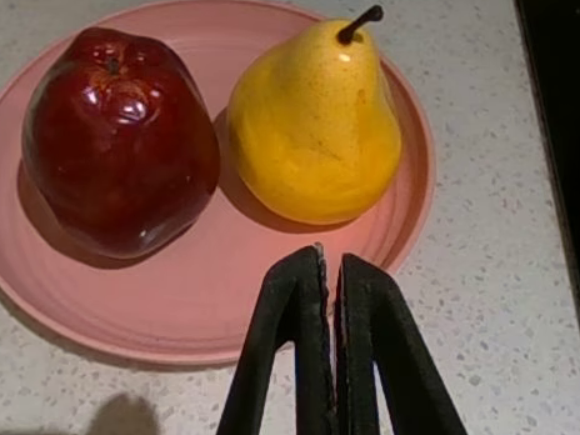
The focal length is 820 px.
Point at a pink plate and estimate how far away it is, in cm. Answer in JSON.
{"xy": [158, 310], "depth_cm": 32.9}
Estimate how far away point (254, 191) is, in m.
0.34
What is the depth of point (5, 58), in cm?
40.5
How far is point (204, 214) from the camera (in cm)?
34.9
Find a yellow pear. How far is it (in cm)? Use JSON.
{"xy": [314, 126], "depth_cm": 31.2}
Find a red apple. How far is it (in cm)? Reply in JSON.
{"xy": [119, 135], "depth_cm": 27.9}
